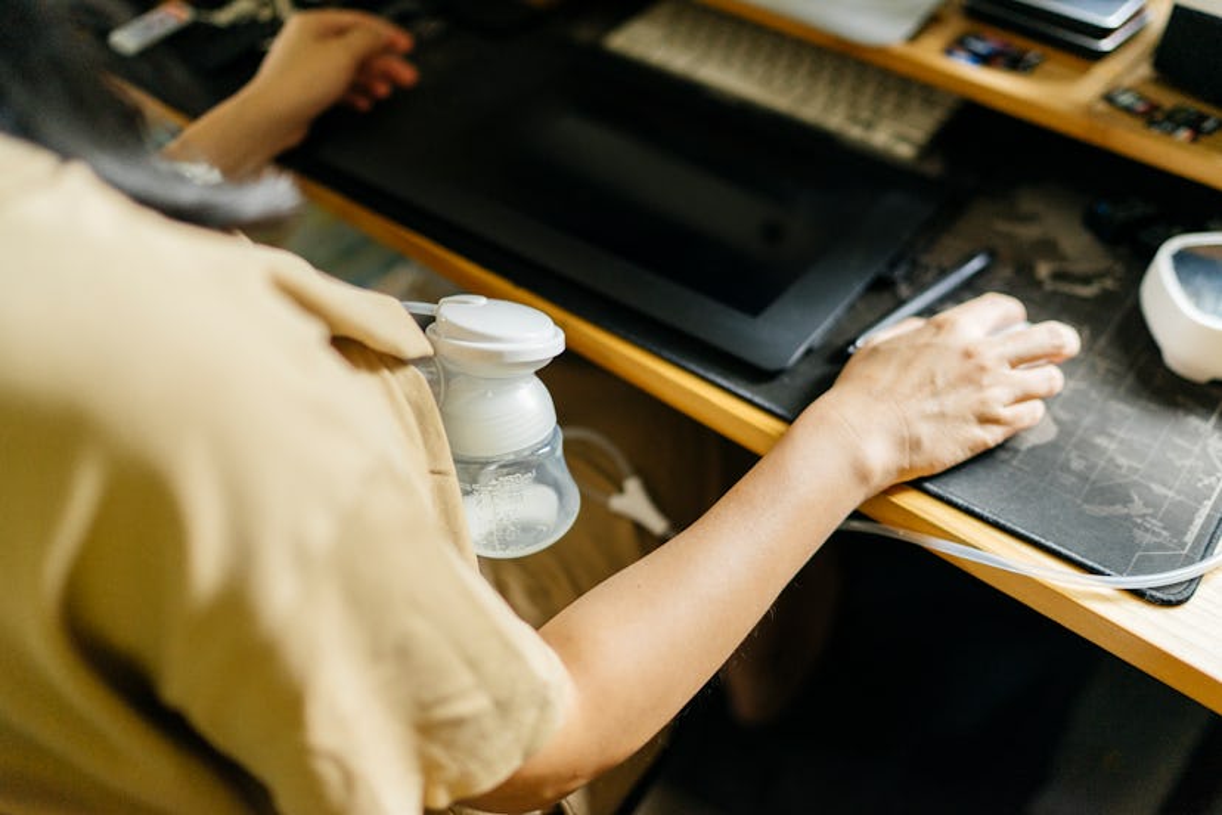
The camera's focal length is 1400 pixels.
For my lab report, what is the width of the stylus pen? Around 0.010 metres, I'd say.
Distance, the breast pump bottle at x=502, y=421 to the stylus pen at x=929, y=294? About 0.287 metres apart.
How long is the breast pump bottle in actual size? I'd say 0.135 metres.
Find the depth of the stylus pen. It's about 0.846 metres away.
